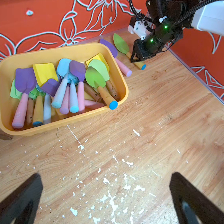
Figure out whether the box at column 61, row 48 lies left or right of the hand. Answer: left
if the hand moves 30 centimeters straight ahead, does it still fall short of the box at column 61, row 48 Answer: yes
